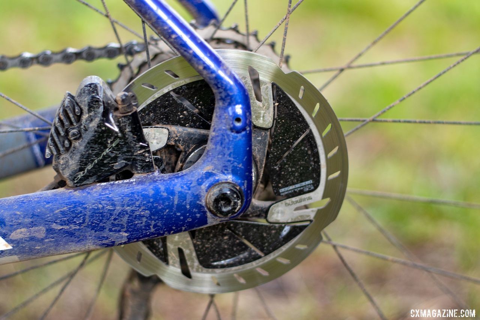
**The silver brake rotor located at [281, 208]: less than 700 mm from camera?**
yep

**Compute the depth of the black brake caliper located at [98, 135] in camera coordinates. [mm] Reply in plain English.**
The depth is 409 mm.

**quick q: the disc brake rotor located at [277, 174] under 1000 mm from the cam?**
yep

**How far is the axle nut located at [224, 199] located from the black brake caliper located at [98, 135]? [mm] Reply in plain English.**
Looks like 76 mm.

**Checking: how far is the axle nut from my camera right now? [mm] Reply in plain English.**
It's roughly 422 mm from the lens.

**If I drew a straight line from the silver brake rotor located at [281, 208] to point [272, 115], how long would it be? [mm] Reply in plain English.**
Best guess: 58 mm.

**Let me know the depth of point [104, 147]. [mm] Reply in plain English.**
It's about 413 mm away.

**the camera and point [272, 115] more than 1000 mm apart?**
nope

